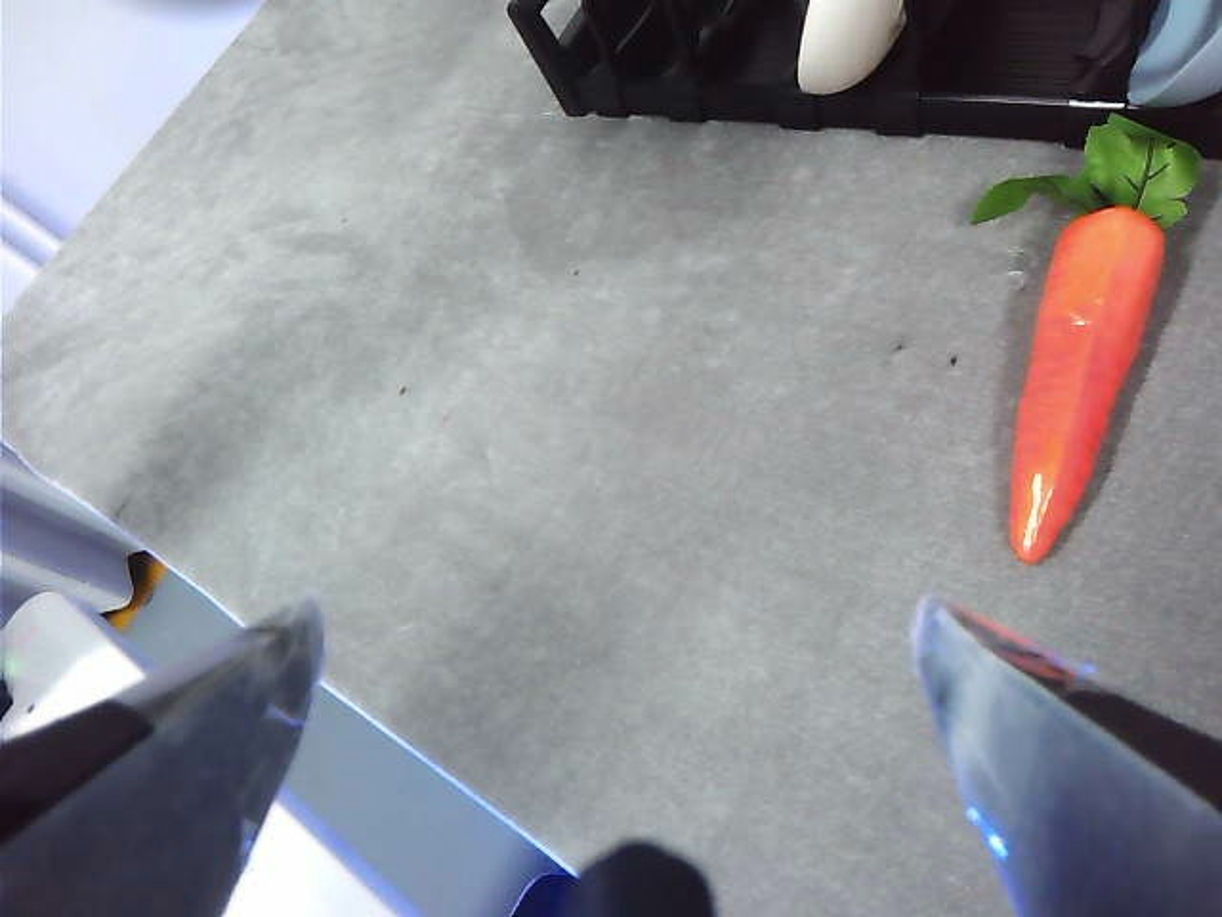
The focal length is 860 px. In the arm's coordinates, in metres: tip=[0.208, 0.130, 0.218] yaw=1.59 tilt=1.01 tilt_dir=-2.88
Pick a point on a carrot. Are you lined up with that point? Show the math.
Carrot: pixel (1087, 373)
Going straight down, the gripper lands at: (838, 855)
Error right in the picture ≈ 0.116 m
Error up in the picture ≈ 0.149 m
Picture right, in the arm's axes = (cos(yaw), sin(yaw)) = (cos(1.59), sin(1.59)) = (-0.019, 1.000)
Picture up, in the arm's axes = (-sin(yaw), cos(yaw)) = (-1.000, -0.019)
Move = error right * picture right + error up * picture up = 0.116 * (-0.019, 1.000) + 0.149 * (-1.000, -0.019) = (-0.151, 0.113) m
Target = tip + move = (0.208, 0.130) + (-0.151, 0.113) = (0.057, 0.243) m
Length of the move = sqrt((-0.151)^2 + 0.113^2) = 0.189 m
Lined up (within 0.02 m)? 0.189 >= 0.02, so no
